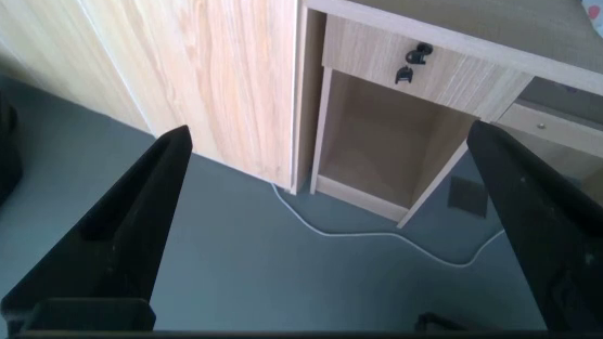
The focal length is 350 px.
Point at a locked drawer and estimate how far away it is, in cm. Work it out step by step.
Position in the image: (458, 80)
Edge pixels: (325, 38), (513, 99)
Span in the image = √((513 − 325)² + (99 − 38)²) = 198 px
Physical span ≈ 28.5 cm
Distance = focal length × physical span ÷ span in the image = 350 × 28.5 ÷ 198 = 50.4 cm
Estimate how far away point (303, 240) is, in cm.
103.2
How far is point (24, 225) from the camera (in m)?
1.02
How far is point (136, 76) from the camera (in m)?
0.80
